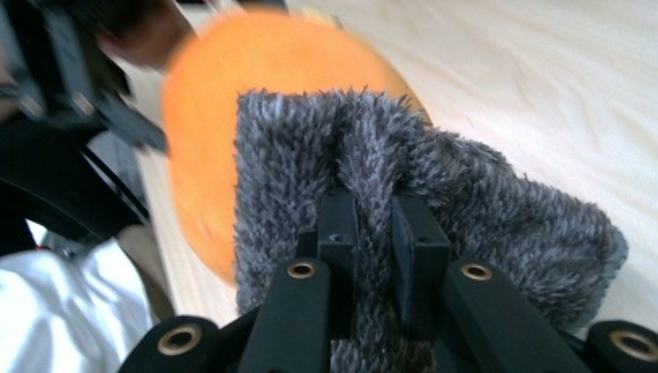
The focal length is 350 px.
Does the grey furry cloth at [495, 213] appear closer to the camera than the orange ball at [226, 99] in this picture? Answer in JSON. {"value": true}
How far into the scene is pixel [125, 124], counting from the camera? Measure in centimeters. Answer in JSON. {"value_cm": 16.7}
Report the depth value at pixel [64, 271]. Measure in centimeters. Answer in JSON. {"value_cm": 33.8}
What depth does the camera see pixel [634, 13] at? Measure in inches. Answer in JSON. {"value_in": 8.0}
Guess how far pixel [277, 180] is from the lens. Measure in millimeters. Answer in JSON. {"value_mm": 89}
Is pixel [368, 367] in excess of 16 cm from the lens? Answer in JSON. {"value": false}
